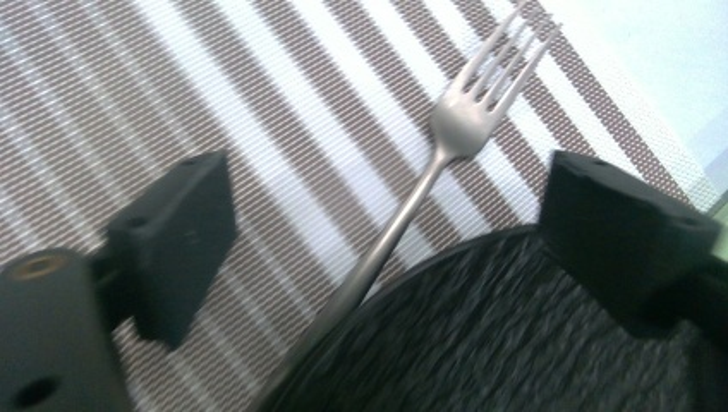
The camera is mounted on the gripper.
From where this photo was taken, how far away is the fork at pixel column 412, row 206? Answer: 12.8 cm.
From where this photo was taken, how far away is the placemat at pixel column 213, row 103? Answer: 12.3 cm.
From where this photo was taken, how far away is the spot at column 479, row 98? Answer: 13.9 cm.
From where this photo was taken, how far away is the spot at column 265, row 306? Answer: 11.5 cm.
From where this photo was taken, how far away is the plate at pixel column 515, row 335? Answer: 11.2 cm.
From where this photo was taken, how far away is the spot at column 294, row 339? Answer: 11.5 cm.
